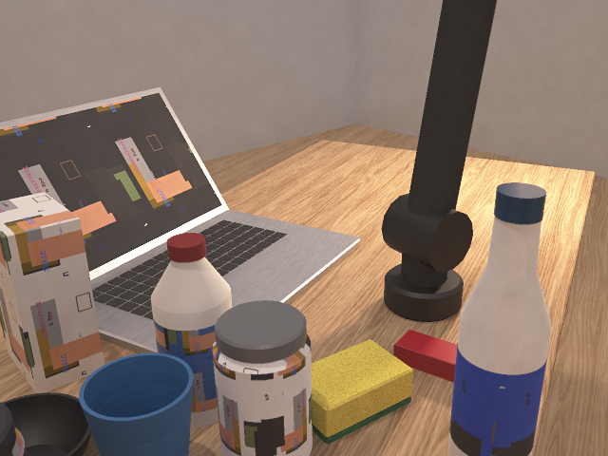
How far back is the laptop at column 137, row 205 relative to point column 243, row 359, as seen by the camera?
41.8 cm

So how far away from us is the bottle at column 191, row 317 in this picture?
49.1 cm

what depth is the sponge at column 356, row 389 at
51.2 cm

